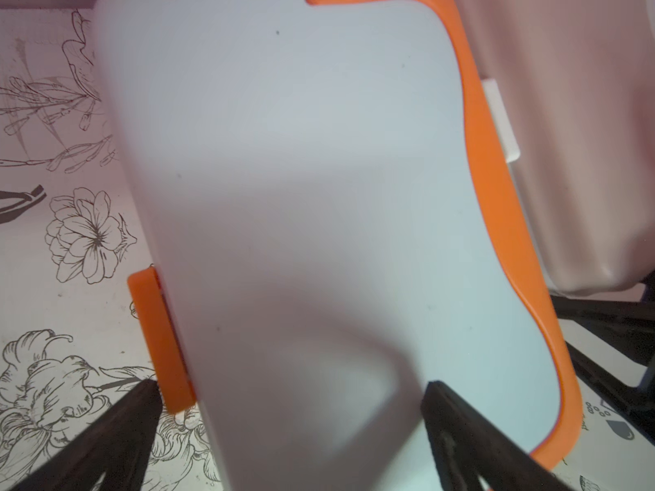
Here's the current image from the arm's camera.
**depth check: pixel (0, 344) beyond pixel (360, 310)?**
yes

**Estimate depth: pixel (423, 239). I need it in m.**
The image puts pixel (423, 239) at a depth of 0.104 m.

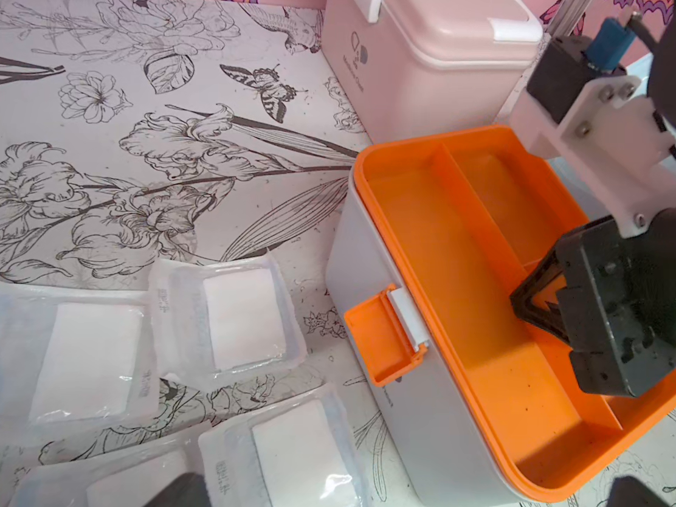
**depth check: pixel (110, 341) beyond pixel (129, 202)?**
no

**Estimate depth: pixel (38, 445). I need it in m.**
The image puts pixel (38, 445) at a depth of 0.276 m.

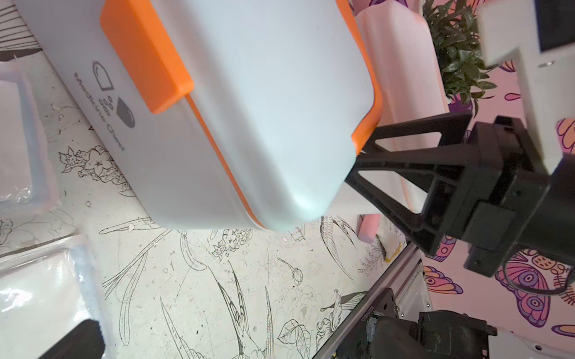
**depth check: pixel (244, 72) beyond pixel (300, 14)?**
no

**Estimate depth: pixel (364, 93). I need it in m.**
The image puts pixel (364, 93) at a depth of 0.206 m.

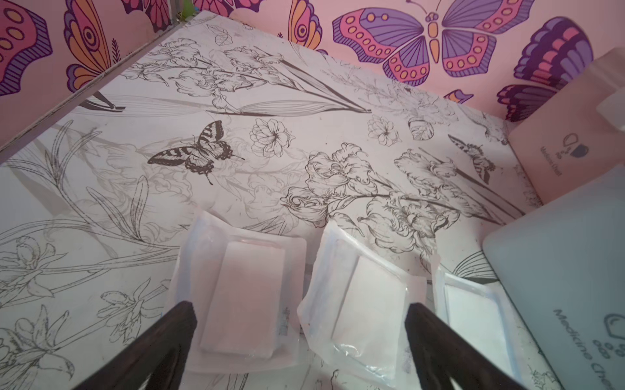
**depth check: pixel (466, 276) beyond pixel (268, 106)?**
no

**Estimate depth: pixel (61, 37). I need it in m.**
The image puts pixel (61, 37) at a depth of 0.262 m.

